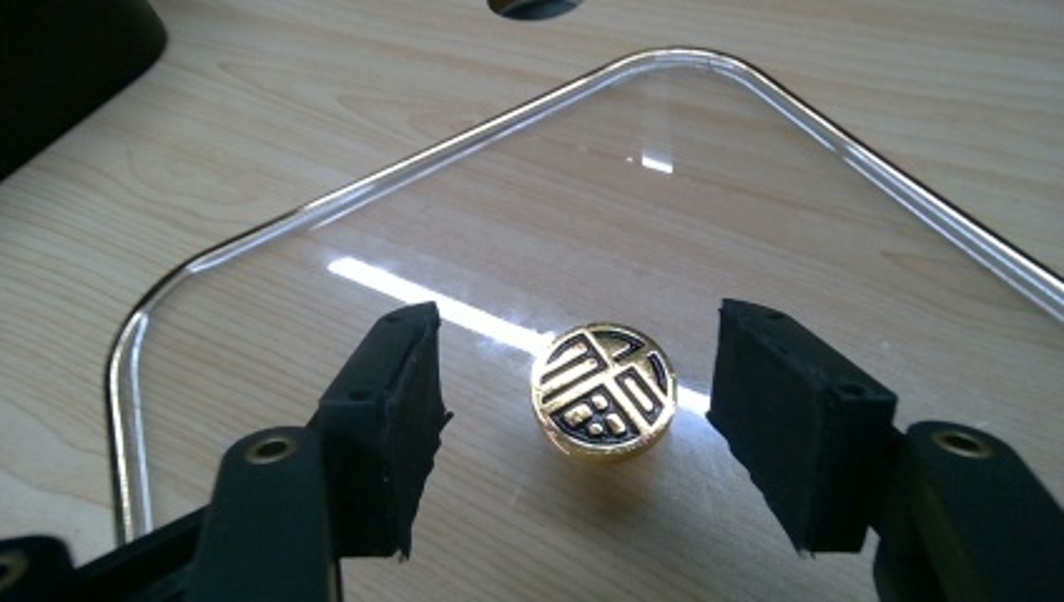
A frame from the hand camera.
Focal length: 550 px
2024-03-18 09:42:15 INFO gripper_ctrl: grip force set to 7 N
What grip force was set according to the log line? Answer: 7 N
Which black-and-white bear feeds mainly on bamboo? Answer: The giant panda
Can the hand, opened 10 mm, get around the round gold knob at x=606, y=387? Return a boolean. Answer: false
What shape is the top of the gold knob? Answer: Round
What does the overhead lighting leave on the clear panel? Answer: Bright white reflections
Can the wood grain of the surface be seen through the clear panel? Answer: Yes, the wood grain shows through the clear panel.
